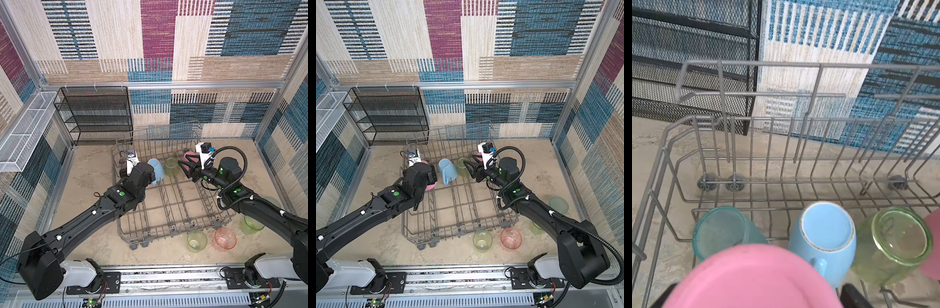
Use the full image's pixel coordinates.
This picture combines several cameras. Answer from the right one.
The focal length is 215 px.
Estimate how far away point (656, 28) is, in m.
0.410
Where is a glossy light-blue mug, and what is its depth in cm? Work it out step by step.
Location: (824, 233)
Edges: (799, 214), (852, 260)
Apparent size = √((852 - 799)² + (260 - 214)²) = 70 px
Physical size ≈ 7.2 cm
Depth = focal length · physical size / apparent size = 215 · 7.2 / 70 = 22.1 cm
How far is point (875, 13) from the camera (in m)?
0.366
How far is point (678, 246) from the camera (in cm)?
34.9
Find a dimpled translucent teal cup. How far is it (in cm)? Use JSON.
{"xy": [721, 231], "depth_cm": 20.8}
